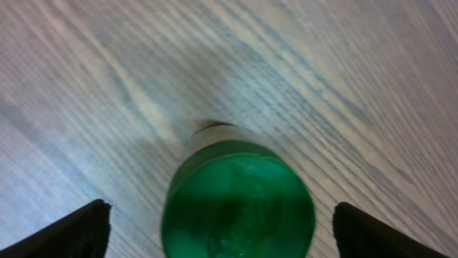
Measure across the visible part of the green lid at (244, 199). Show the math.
Actual size ≈ 5.7 cm
Opposite edges: (167, 199), (310, 199)
Size in pixels = 310 - 167 = 143 px
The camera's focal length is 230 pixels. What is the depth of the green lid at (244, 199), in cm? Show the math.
Distance from the camera = focal length · actual size / size in pixels = 230 · 5.7 / 143 = 9.2 cm
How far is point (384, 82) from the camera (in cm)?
18.5
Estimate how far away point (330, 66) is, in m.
0.178
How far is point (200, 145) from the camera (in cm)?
12.0
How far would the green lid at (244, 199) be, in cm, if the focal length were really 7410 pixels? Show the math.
Distance from the camera = focal length · actual size / size in pixels = 7410 · 5.7 / 143 = 295.4 cm
